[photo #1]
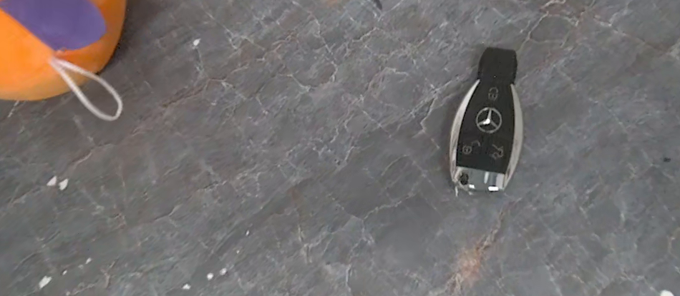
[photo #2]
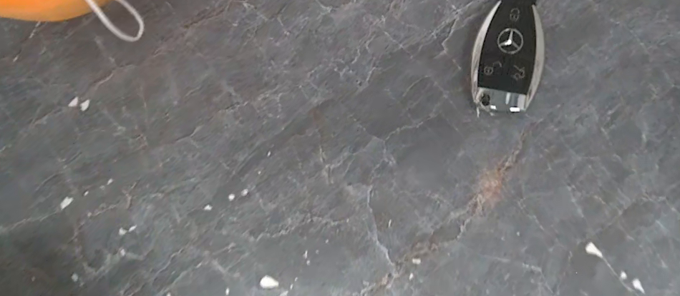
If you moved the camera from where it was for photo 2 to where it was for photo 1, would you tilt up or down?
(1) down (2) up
(2)
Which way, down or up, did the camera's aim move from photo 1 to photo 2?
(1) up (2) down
(2)
